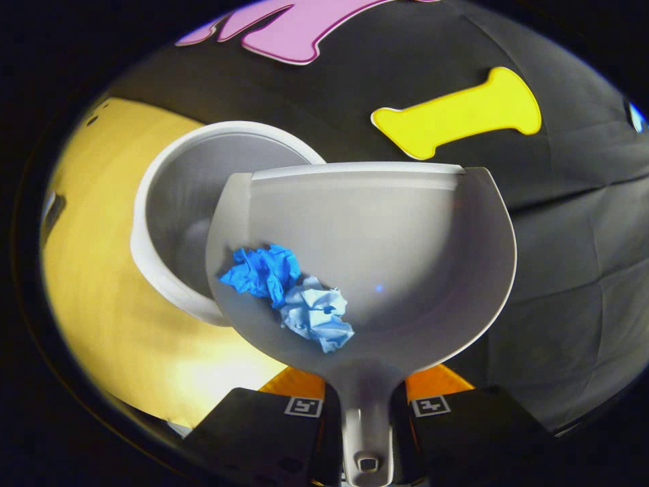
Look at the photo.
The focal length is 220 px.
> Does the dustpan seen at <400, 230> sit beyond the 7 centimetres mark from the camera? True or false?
True.
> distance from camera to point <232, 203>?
15 centimetres.
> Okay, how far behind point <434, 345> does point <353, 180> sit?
5 centimetres.
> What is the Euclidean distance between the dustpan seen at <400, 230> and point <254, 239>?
11 centimetres.
